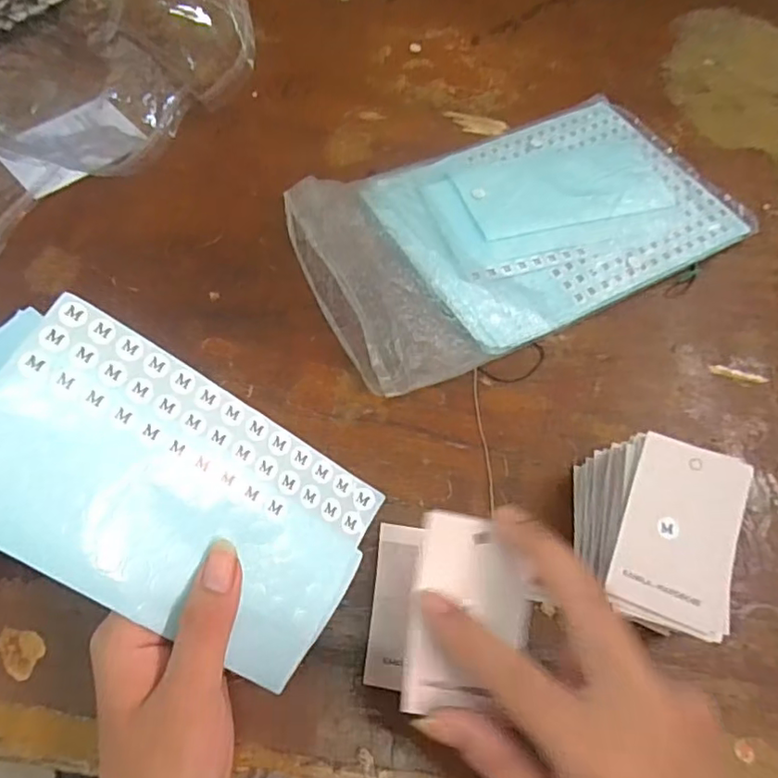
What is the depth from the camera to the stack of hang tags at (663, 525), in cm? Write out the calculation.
Edge pixels: (662, 434), (662, 627)
Real span across the view ≈ 9.6 cm
Span in the image = 627 - 434 = 193 px
Focal length ≈ 580 px
Distance from the camera = focal length * real span / span in the image = 580 * 9.6 / 193 = 28.8 cm
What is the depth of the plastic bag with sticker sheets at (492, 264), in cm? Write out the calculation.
Edge pixels: (318, 307), (668, 145)
Real span across the view ≈ 27.0 cm
Span in the image = sqrt((668 - 318)^2 + (307 - 145)^2) = 386 px
Distance from the camera = focal length * real span / span in the image = 580 * 27.0 / 386 = 40.6 cm
